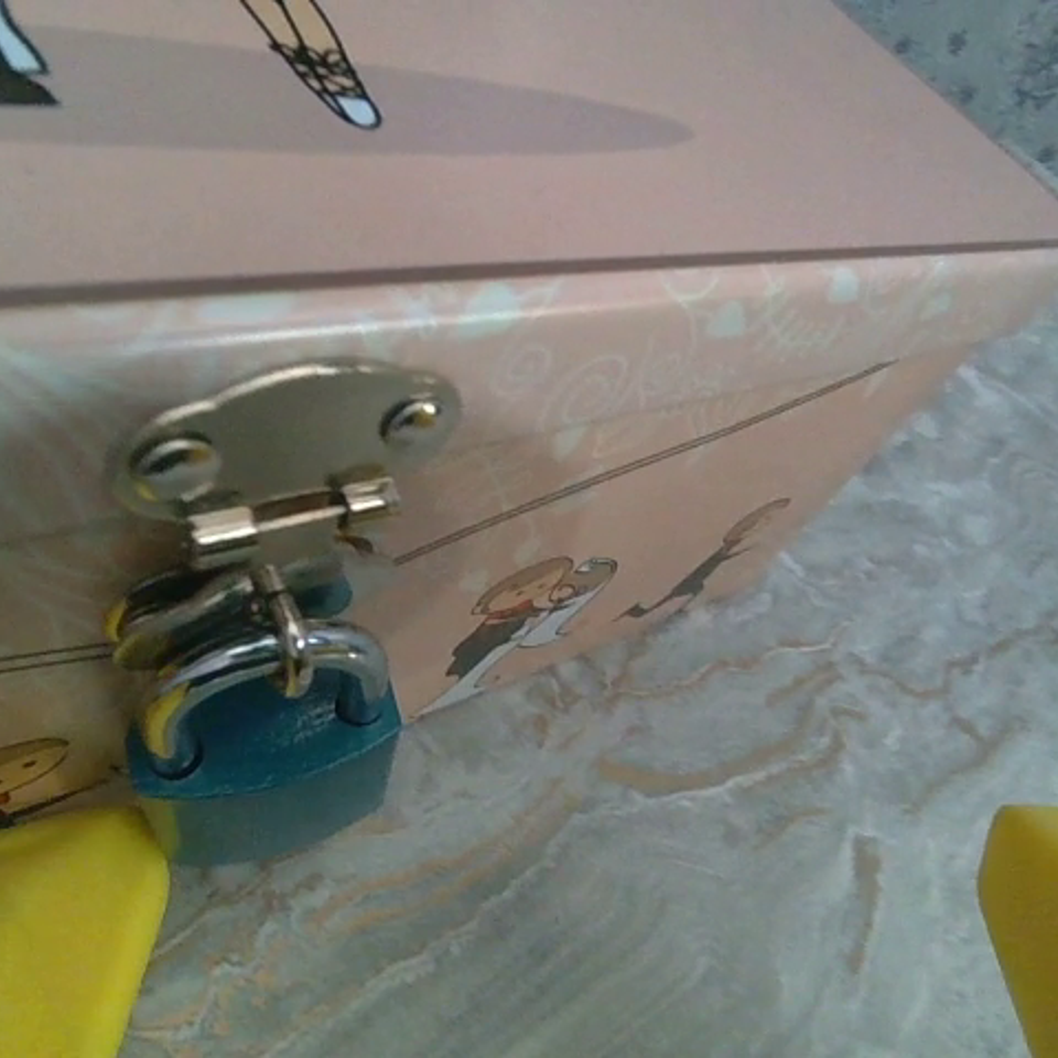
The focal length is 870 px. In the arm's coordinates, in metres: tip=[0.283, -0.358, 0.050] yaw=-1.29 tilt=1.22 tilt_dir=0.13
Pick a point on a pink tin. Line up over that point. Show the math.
Pink tin: at (503, 289)
Going straight down, the gripper lands at: (478, 943)
Offset right in the picture ≈ -0.027 m (measured parallel to the ground, though from here the point appears right of the landing spot)
Offset up in the picture ≈ 0.015 m
Picture right, in the arm's axes = (cos(yaw), sin(yaw)) = (cos(-1.29), sin(-1.29)) = (0.277, -0.961)
Picture up, in the arm's axes = (-sin(yaw), cos(yaw)) = (0.961, 0.277)
Move = offset right * picture right + offset up * picture up = -0.027 * (0.277, -0.961) + 0.015 * (0.961, 0.277) = (0.007, 0.030) m
Target = tip + move = (0.283, -0.358) + (0.007, 0.030) = (0.290, -0.328) m
Distance to move = sqrt(0.007^2 + 0.030^2) = 0.031 m
Lined up to begin with (within 0.02 m)? 0.031 >= 0.02, so no
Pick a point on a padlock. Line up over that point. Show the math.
Padlock: at (261, 761)
Going straight down, the gripper lands at: (478, 943)
Offset right in the picture ≈ -0.034 m
Offset up in the picture ≈ 0.000 m
Picture right, in the arm's axes = (cos(yaw), sin(yaw)) = (cos(-1.29), sin(-1.29)) = (0.277, -0.961)
Picture up, in the arm's axes = (-sin(yaw), cos(yaw)) = (0.961, 0.277)
Move = offset right * picture right + offset up * picture up = -0.034 * (0.277, -0.961) + 0.000 * (0.961, 0.277) = (-0.009, 0.033) m
Target = tip + move = (0.283, -0.358) + (-0.009, 0.033) = (0.274, -0.325) m
Distance to move = sqrt((-0.009)^2 + 0.033^2) = 0.034 m
Lined up to begin with (within 0.02 m)? 0.034 >= 0.02, so no
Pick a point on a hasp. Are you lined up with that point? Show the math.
Hasp: at (285, 452)
Going straight down, the gripper lands at: (478, 943)
Offset right in the picture ≈ -0.038 m
Offset up in the picture ≈ 0.005 m
Picture right, in the arm's axes = (cos(yaw), sin(yaw)) = (cos(-1.29), sin(-1.29)) = (0.277, -0.961)
Picture up, in the arm's axes = (-sin(yaw), cos(yaw)) = (0.961, 0.277)
Move = offset right * picture right + offset up * picture up = -0.038 * (0.277, -0.961) + 0.005 * (0.961, 0.277) = (-0.006, 0.038) m
Target = tip + move = (0.283, -0.358) + (-0.006, 0.038) = (0.277, -0.320) m
Distance to move = sqrt((-0.006)^2 + 0.038^2) = 0.038 m
Lined up (within 0.02 m)? 0.038 >= 0.02, so no
